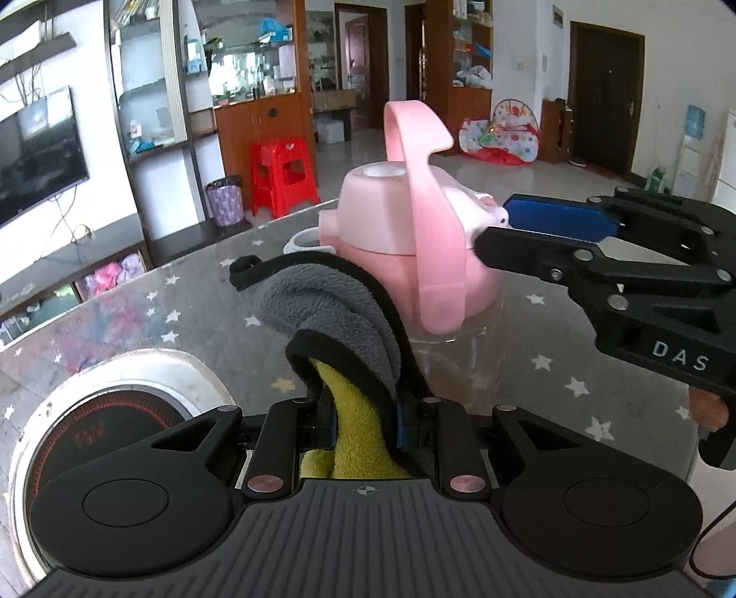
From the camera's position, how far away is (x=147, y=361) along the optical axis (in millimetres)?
334

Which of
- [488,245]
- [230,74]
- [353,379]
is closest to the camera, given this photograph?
[353,379]

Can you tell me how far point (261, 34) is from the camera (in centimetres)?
190.0

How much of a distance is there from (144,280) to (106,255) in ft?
4.708

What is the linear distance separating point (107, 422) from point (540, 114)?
4.511m

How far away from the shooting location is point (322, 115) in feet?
13.665

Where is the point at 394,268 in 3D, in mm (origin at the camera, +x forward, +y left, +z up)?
(151, -12, 15)

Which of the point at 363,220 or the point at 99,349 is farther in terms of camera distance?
the point at 99,349

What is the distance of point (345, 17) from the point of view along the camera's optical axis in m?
3.897

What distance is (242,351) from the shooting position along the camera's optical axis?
0.347 metres

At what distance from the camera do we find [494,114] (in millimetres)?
3552

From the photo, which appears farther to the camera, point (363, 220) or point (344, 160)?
point (344, 160)

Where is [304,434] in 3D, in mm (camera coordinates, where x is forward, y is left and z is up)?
(96, 19, -39)

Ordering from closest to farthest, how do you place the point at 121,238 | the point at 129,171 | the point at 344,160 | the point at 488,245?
the point at 488,245 < the point at 129,171 < the point at 121,238 < the point at 344,160

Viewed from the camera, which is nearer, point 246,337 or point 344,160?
point 246,337

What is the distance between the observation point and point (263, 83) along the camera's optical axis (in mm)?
2147

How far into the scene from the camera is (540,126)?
3369mm

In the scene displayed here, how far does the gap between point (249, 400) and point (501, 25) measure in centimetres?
459.3

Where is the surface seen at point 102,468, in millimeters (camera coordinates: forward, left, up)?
(53, 59, -37)

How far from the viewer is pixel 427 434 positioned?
95mm

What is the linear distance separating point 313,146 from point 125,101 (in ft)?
4.927

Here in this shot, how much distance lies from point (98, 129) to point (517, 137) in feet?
13.171

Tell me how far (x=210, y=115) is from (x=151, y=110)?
0.491 metres
